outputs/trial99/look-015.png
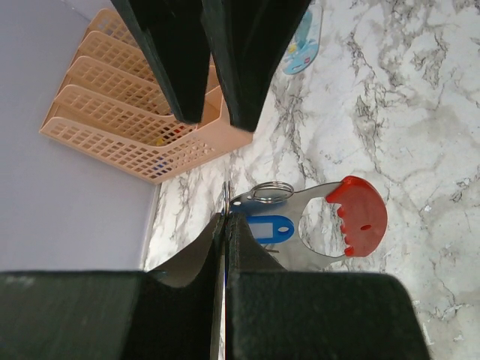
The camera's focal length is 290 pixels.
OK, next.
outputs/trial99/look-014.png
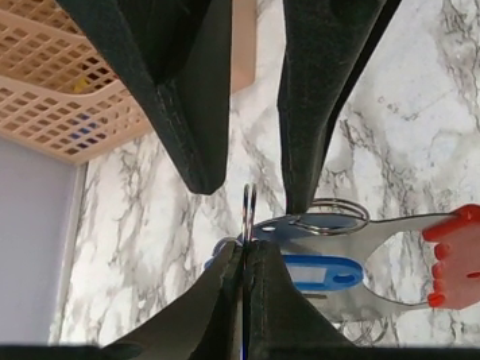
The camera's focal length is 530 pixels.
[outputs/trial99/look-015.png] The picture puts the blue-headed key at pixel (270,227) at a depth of 0.16 m.
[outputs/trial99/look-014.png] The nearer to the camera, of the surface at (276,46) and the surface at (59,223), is the surface at (276,46).
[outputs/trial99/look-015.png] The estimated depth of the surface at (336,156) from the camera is 0.42 m.
